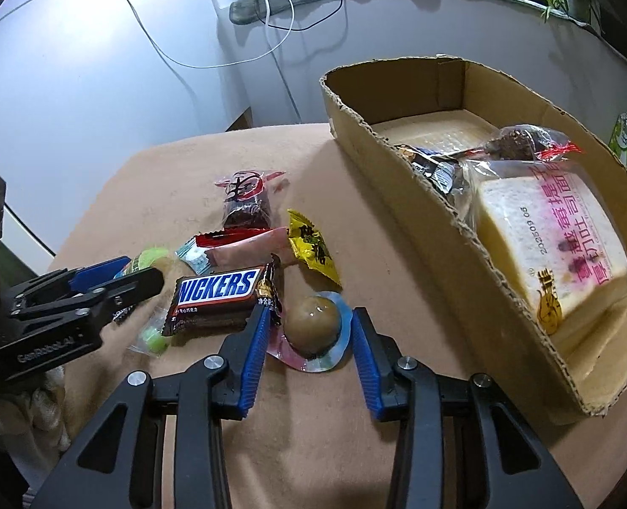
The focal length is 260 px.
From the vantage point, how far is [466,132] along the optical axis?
0.19 m

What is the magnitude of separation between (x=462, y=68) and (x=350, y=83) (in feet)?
0.42

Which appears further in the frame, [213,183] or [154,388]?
[213,183]

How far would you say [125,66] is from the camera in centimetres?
26.7

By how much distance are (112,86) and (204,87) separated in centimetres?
24.9

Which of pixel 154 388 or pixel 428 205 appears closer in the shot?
pixel 154 388

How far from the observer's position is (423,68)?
0.18m

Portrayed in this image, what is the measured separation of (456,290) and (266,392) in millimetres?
99

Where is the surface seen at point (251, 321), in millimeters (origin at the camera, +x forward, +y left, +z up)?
(102, 25, -27)

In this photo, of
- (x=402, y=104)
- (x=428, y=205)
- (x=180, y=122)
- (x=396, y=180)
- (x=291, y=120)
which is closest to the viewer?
(x=428, y=205)

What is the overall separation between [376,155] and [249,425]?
14.7cm

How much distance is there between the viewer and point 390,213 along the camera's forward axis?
0.16 m

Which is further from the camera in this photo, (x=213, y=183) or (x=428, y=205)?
(x=213, y=183)

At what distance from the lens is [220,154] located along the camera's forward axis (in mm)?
245

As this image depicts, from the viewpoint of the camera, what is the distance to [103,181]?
0.30 meters

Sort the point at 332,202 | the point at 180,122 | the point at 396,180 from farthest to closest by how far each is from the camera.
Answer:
the point at 180,122, the point at 332,202, the point at 396,180

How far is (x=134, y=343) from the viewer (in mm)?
138

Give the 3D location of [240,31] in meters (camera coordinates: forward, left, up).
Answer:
(0.452, 0.180, 0.557)

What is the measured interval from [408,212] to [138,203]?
0.27 meters

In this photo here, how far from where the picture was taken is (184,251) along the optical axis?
173 millimetres

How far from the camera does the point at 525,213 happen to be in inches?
3.33

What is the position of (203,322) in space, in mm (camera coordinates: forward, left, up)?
(130, 60, -37)

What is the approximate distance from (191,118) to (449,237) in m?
0.57
